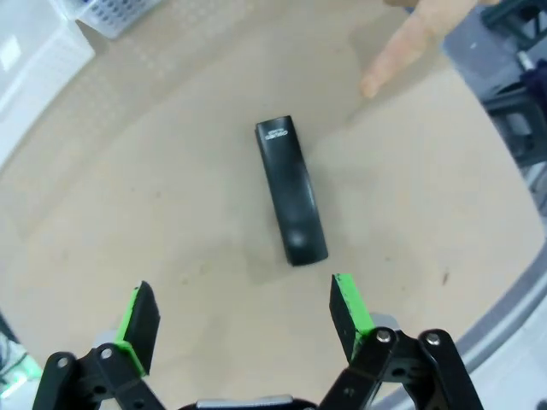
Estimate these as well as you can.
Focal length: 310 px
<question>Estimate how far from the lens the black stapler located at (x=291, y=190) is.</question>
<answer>21.4 cm</answer>
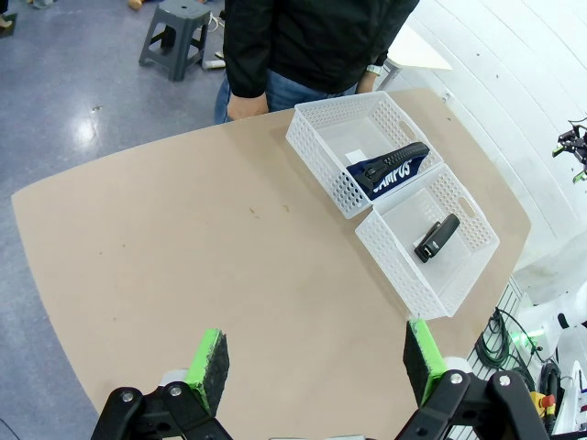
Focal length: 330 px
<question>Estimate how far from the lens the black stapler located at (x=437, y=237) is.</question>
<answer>57.1 cm</answer>
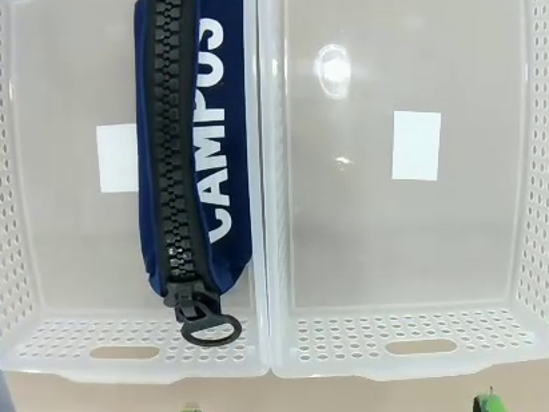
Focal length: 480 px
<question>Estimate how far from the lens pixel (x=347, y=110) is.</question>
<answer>33.8 cm</answer>
